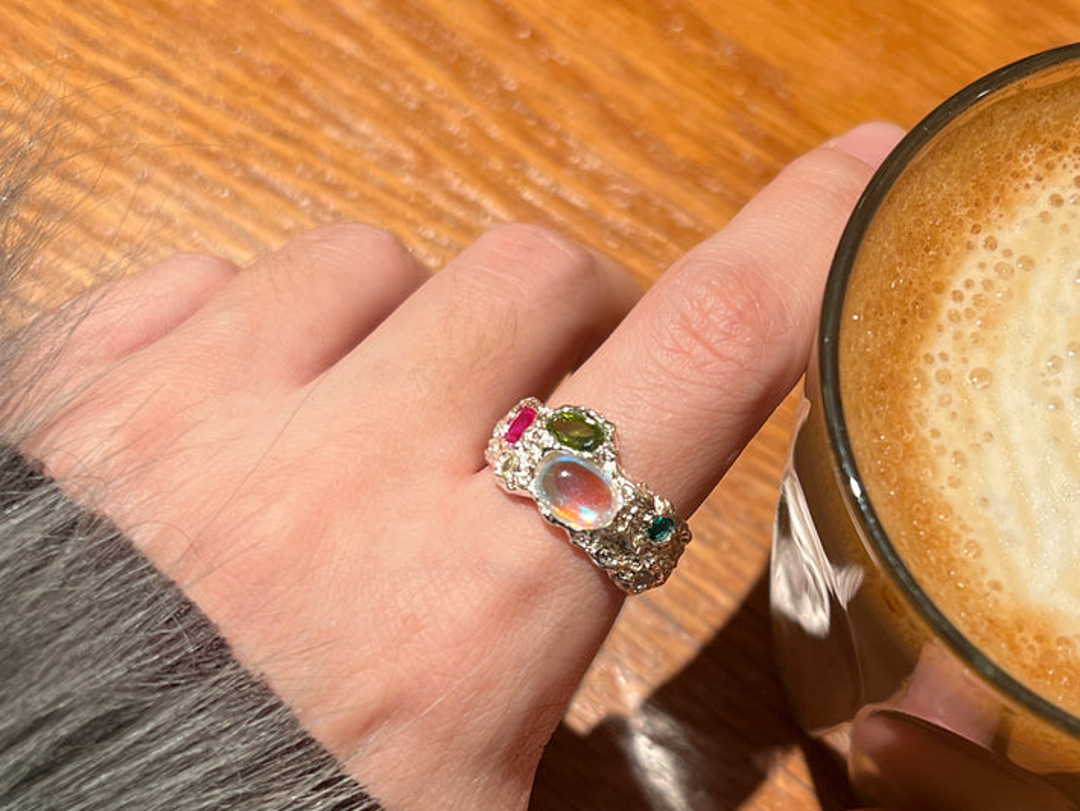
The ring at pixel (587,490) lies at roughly 17.9 centimeters from the camera.
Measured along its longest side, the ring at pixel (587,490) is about 2.0 centimeters.
